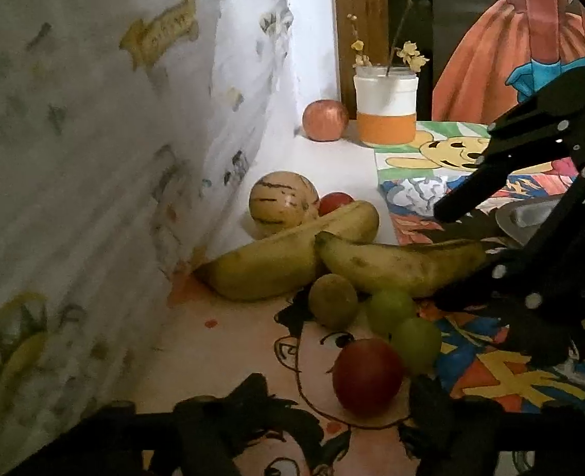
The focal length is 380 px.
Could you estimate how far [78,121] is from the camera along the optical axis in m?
0.103

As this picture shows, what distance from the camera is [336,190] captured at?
365mm

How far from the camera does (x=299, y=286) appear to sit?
22.6 centimetres

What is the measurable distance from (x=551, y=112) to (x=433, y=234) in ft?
0.448

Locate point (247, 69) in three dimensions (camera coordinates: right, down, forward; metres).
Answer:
(-0.036, -0.128, 0.269)

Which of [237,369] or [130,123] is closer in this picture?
[130,123]

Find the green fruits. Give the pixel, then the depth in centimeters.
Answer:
(404, 324), 16.7 centimeters

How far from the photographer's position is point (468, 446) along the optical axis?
0.067 m

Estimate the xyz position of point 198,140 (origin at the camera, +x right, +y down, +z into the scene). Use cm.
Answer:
(-5.1, -5.2, 19.5)

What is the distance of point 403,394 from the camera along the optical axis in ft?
0.502

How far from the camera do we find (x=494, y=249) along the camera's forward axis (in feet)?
0.815

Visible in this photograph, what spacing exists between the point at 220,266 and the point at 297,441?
11.3 centimetres

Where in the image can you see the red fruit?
[369, 376]

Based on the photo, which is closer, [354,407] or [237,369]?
[354,407]

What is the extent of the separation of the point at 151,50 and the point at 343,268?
0.479ft

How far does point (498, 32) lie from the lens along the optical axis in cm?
60.6

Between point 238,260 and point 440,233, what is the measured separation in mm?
155

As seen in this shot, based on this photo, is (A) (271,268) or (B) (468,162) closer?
(A) (271,268)

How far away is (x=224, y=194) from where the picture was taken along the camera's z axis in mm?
244
